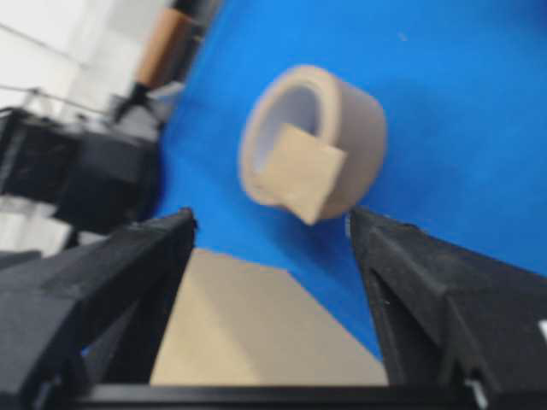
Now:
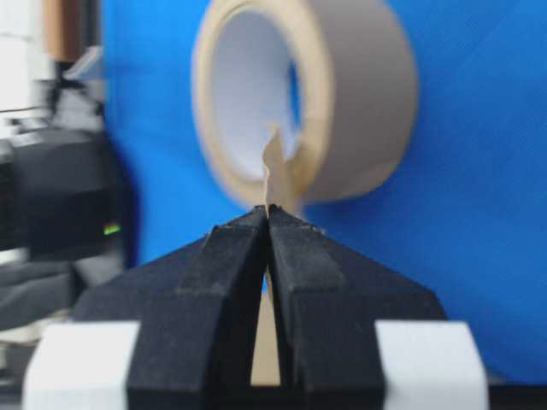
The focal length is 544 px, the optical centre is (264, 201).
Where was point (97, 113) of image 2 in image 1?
[157, 128]
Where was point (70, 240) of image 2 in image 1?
[97, 211]
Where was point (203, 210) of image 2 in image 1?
[214, 214]
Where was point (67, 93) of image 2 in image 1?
[137, 108]
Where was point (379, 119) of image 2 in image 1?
[355, 167]
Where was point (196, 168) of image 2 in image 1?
[220, 184]
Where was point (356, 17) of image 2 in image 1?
[362, 107]
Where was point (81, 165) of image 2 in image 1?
[130, 160]
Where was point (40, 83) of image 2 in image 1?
[114, 96]
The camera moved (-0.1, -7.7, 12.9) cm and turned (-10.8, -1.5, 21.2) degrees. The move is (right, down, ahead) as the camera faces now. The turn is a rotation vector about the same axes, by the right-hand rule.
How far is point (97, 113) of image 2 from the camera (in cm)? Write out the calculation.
In image 1: (157, 128)
Lens distortion: small
Without the rotation = (157, 128) rotated by (10.8, 1.5, -21.2) degrees = (129, 66)
Disparity in y = 66 - 113 = -47 px
Pixels from centre = 66 - 201 = -135 px
Depth = (focal length * move down - pixels from centre * move ahead) / disparity = (544 * (-7.7) - (-135) * 12.9) / (-47) = (-4188.8 - (-1741.5)) / (-47) = -2447.3 / (-47) = 52.1 cm
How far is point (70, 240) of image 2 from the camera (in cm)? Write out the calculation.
In image 1: (97, 211)
Lens distortion: small
Without the rotation = (97, 211) rotated by (10.8, 1.5, -21.2) degrees = (108, 168)
Disparity in y = 168 - 240 = -72 px
Pixels from centre = 168 - 201 = -33 px
Depth = (focal length * move down - pixels from centre * move ahead) / disparity = (544 * (-7.7) - (-33) * 12.9) / (-72) = (-4188.8 - (-425.7)) / (-72) = -3763.1 / (-72) = 52.3 cm
